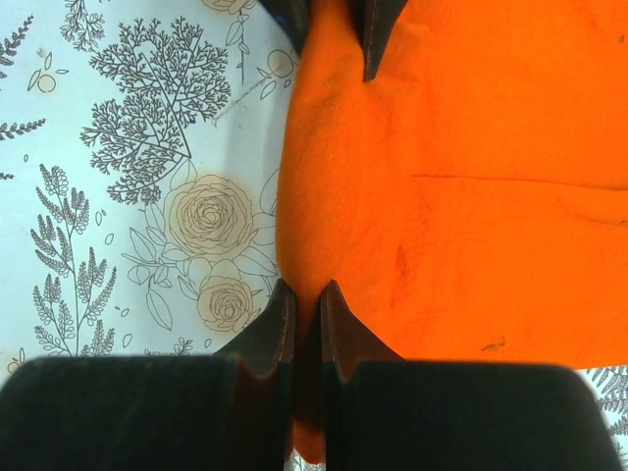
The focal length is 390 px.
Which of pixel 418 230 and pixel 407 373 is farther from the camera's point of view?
pixel 418 230

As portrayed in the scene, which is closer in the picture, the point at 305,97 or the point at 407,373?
the point at 407,373

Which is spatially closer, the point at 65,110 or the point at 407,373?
the point at 407,373

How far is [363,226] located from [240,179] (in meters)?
0.060

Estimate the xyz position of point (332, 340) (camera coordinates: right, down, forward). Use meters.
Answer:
(0.004, 0.023, 0.086)

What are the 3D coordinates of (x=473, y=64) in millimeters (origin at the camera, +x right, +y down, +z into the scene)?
(75, -82, 179)

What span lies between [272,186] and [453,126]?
0.090m

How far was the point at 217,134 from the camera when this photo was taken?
0.576 feet

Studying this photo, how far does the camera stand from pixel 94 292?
17.5cm

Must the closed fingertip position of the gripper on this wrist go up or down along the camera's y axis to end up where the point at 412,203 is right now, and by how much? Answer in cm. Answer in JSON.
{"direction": "up", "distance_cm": 3.6}

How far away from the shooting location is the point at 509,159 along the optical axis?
7.26 inches

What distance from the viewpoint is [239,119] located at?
0.176 meters

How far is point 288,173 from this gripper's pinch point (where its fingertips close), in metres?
0.045

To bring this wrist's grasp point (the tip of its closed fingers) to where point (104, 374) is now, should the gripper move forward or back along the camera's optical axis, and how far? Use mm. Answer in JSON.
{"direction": "back", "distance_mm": 116}

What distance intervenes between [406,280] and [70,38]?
0.185 meters

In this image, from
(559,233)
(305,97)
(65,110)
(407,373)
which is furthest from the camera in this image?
(559,233)

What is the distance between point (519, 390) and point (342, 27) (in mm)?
150

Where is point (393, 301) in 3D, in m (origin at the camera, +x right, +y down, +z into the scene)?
(0.038, 0.030, 0.185)

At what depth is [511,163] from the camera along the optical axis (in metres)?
0.185

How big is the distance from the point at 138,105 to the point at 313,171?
0.091 meters

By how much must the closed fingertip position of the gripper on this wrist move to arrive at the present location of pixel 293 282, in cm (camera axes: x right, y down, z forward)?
(-0.6, -0.4, -1.3)

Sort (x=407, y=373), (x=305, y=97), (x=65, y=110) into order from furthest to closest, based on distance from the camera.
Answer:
(x=65, y=110), (x=305, y=97), (x=407, y=373)

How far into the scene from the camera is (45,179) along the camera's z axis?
169mm

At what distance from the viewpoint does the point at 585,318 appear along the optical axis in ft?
0.648

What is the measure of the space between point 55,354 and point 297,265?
0.130 meters

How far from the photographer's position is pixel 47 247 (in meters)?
0.171

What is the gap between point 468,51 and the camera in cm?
17.8
